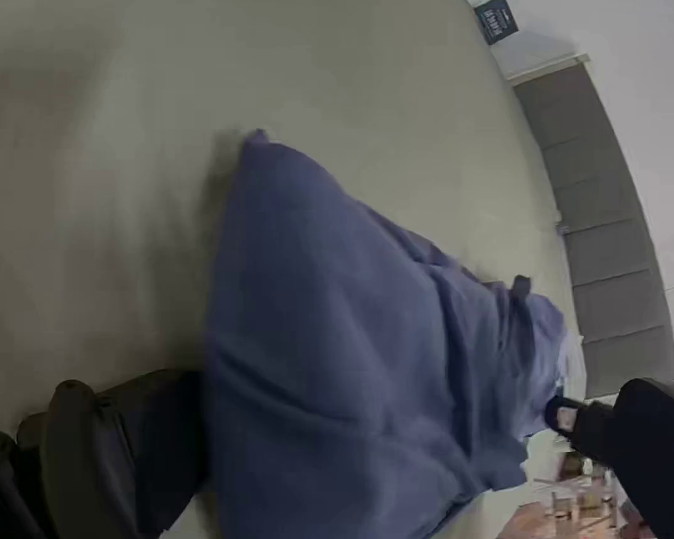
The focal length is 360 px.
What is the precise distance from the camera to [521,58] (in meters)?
1.04

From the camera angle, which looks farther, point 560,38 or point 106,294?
point 560,38

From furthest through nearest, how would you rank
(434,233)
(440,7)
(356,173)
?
(440,7) → (434,233) → (356,173)

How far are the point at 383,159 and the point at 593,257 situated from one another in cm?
91.4

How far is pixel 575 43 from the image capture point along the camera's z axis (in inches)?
36.30

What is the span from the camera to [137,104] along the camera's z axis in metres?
0.09

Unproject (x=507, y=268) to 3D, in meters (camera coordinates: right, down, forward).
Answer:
(0.212, 0.003, 0.413)

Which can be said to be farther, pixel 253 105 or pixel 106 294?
pixel 253 105

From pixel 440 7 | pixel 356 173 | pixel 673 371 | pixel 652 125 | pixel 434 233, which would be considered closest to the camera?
pixel 356 173

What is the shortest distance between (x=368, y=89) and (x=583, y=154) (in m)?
1.02

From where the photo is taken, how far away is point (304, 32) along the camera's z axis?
0.16m

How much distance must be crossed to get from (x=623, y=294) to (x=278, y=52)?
1018 mm

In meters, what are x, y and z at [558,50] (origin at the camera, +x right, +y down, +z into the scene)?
(0.797, -0.810, 0.969)

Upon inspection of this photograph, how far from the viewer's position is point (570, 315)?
75.5 centimetres

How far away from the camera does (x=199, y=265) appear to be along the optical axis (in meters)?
0.10

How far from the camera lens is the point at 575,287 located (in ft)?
2.76

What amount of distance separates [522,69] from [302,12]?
1338 millimetres

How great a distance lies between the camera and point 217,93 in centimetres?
11.8

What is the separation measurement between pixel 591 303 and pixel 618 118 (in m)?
1.20

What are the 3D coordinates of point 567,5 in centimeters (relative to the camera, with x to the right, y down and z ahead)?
(72.8, -86.5, 77.5)

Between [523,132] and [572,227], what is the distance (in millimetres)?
319

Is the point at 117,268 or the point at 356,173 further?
the point at 356,173

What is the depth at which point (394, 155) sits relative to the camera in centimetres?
22.4
